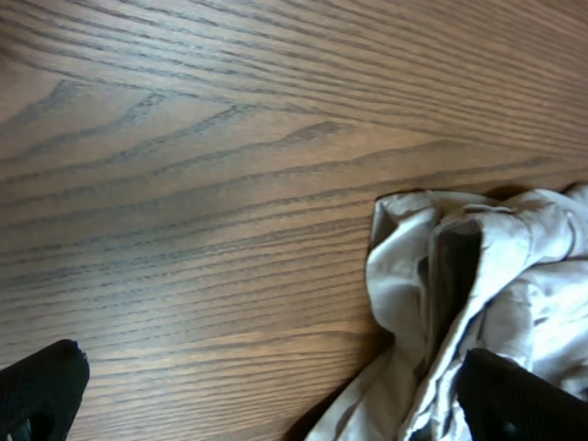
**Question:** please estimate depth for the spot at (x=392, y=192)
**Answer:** It's about 23.1cm away.

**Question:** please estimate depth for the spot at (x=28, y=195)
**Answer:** It's about 14.2cm away.

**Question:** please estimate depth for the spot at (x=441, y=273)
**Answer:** It's about 23.6cm away.

